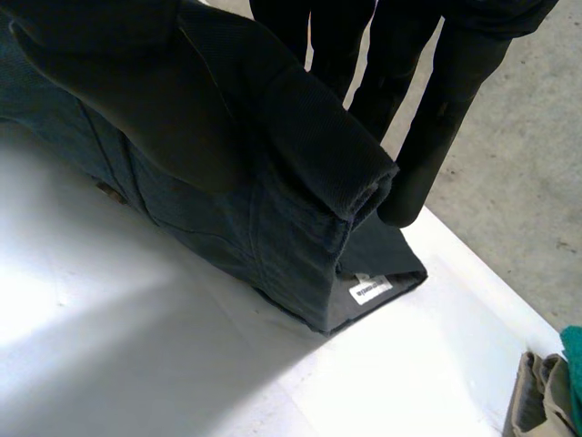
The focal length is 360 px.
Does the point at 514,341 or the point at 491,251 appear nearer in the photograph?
the point at 514,341

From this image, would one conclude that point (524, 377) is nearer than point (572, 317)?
Yes

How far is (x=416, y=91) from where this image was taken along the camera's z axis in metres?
0.627

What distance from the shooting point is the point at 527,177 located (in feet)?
1.908

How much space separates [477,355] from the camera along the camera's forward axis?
369 mm

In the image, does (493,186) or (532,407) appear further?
(493,186)

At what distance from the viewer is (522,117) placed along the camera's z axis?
0.565 m

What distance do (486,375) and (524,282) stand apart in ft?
1.140

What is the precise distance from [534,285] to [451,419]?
0.446 meters

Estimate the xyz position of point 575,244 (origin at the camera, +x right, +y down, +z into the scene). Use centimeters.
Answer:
(46.1, 4.6, 56.9)

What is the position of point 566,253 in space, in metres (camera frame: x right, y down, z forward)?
(0.454, 0.062, 0.577)

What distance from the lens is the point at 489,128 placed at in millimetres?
593

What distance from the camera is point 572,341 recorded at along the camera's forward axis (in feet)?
1.194

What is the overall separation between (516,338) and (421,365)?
0.239 meters

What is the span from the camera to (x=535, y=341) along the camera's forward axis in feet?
1.591

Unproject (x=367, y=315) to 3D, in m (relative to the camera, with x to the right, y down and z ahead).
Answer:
(0.071, 0.088, 0.316)

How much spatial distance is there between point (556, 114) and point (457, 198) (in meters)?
0.192

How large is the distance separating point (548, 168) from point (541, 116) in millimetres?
82

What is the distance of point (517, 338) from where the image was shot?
462 millimetres

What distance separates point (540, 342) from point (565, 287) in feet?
0.510

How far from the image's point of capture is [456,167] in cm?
63.5
